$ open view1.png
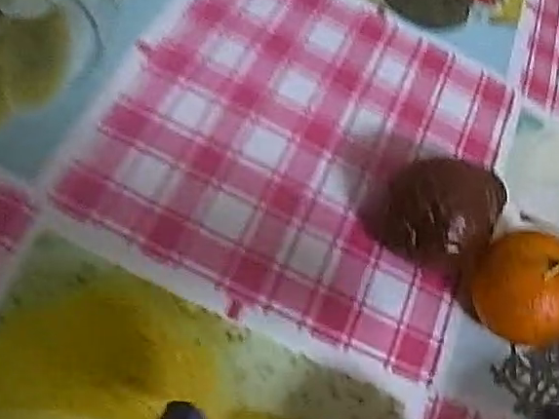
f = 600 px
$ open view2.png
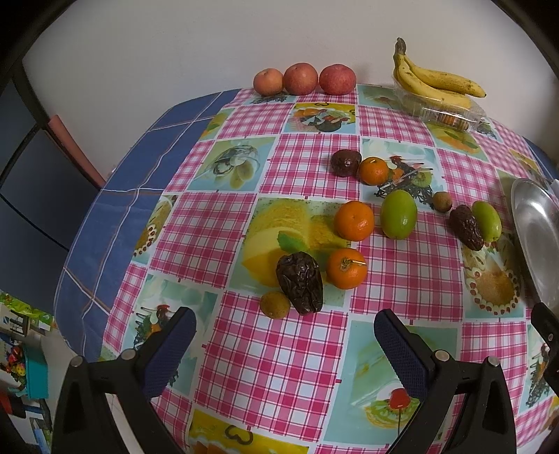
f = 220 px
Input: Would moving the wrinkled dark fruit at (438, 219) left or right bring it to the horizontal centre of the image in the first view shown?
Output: left
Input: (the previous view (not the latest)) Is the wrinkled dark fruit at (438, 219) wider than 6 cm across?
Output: no
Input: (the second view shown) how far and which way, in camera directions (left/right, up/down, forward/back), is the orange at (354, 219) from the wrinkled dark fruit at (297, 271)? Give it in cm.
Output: 5.2 cm right / 4.4 cm up / 1.4 cm forward
